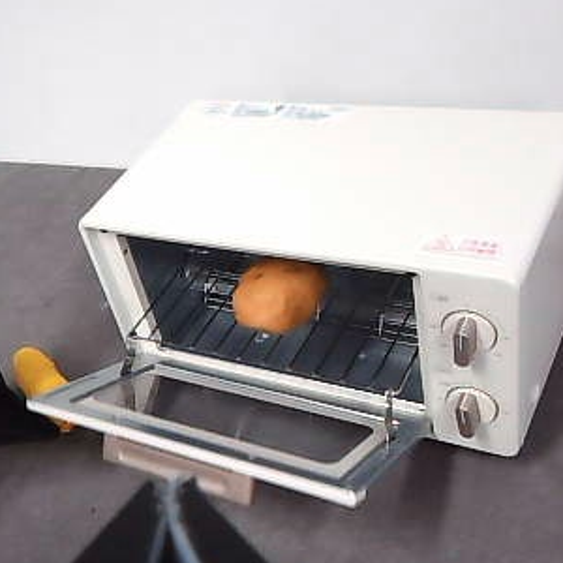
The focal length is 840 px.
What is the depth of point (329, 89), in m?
0.942
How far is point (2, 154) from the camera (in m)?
1.257
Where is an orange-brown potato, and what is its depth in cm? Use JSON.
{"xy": [278, 293], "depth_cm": 65.9}
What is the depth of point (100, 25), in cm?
101.4
